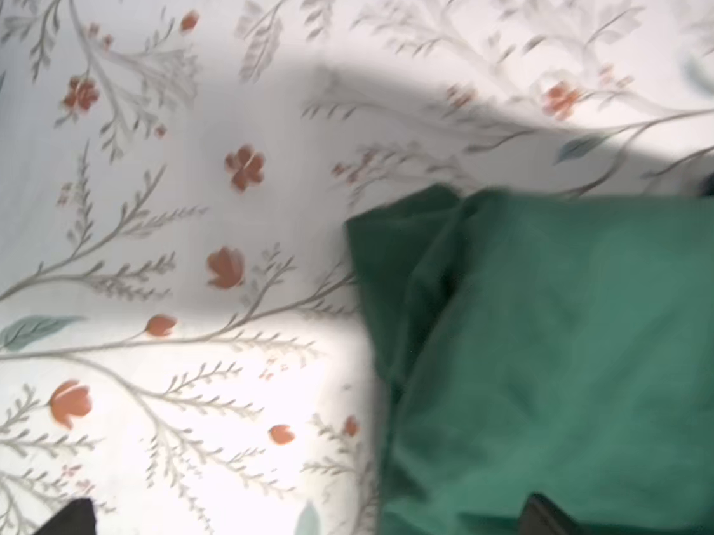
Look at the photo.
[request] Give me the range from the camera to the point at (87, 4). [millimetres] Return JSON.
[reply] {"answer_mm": 165}
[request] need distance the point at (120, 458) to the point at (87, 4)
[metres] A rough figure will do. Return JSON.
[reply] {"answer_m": 0.17}
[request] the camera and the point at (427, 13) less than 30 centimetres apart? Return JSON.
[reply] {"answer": true}
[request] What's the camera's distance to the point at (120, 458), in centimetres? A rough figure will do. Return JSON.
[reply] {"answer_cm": 15}
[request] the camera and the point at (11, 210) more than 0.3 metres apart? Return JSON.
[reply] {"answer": false}
